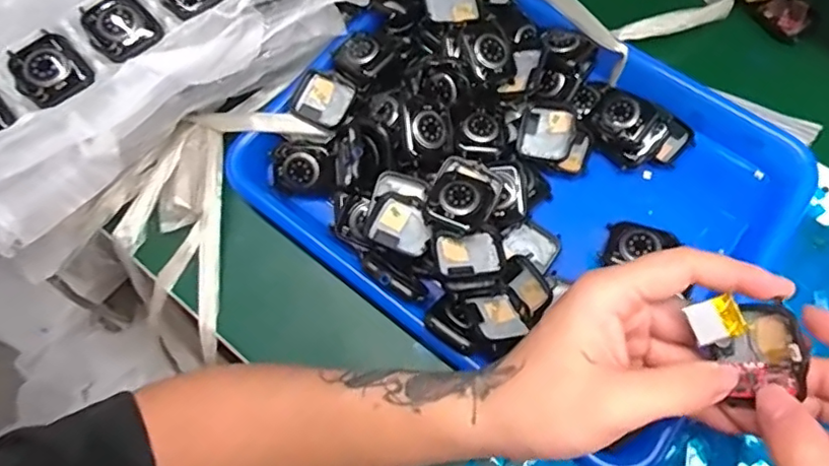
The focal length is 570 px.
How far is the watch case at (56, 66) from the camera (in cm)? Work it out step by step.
Edge pixels: (16, 89), (79, 52)
Real size ≈ 4.5 cm
Size in pixels = √((79 - 16)² + (89 - 52)²) = 73 px
Distance = focal length × real size / size in pixels = 570 × 4.5 / 73 = 35.1 cm
